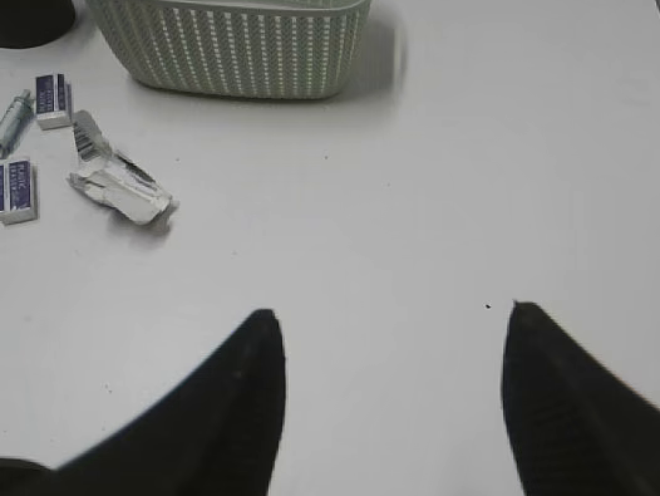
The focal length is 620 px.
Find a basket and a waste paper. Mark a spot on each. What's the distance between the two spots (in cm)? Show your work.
Basket: at (227, 23), depth: about 41.4 cm
Waste paper: at (121, 181), depth: about 40.7 cm
Offset across the image: about 12.6 cm
Depth offset = 41.4 - 40.7 = 0.7 cm
Total distance = sqrt(offset across the image^2 + depth offset^2) = sqrt(12.6^2 + 0.7^2) = 12.6 cm
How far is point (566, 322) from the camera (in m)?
0.390
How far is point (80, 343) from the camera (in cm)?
35.3
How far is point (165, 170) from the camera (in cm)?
43.4
